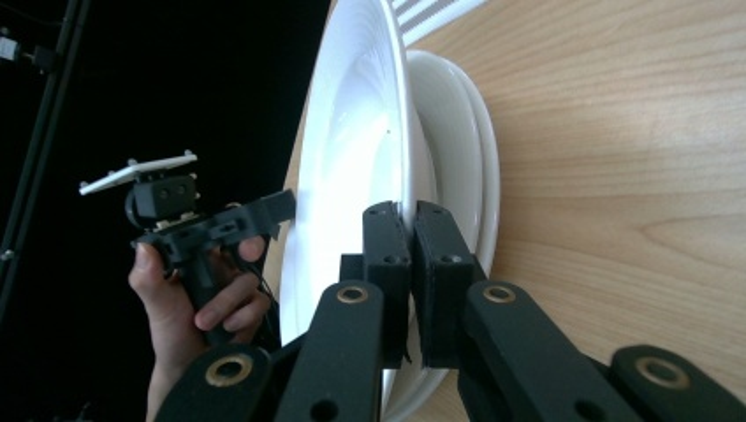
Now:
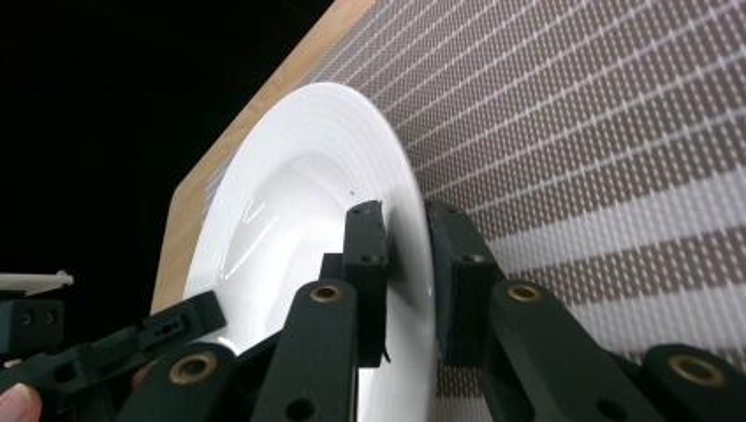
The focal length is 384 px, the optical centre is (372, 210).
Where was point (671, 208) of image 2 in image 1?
out of view
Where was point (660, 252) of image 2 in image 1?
out of view
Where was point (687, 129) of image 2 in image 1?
out of view
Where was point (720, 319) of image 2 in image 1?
out of view
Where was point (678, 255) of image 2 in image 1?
out of view
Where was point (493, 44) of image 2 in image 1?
out of view
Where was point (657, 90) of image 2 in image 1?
out of view
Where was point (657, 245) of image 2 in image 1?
out of view
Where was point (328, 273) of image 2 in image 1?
on the gripper
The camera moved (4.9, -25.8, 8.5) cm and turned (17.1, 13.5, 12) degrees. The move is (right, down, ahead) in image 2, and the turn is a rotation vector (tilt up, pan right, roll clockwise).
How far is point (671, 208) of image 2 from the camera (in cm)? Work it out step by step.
Match in image 1: out of view, so can't triangulate
Depth ≈ 8.7 cm
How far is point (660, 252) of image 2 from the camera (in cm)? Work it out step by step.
Match in image 1: out of view, so can't triangulate
Depth ≈ 8.7 cm
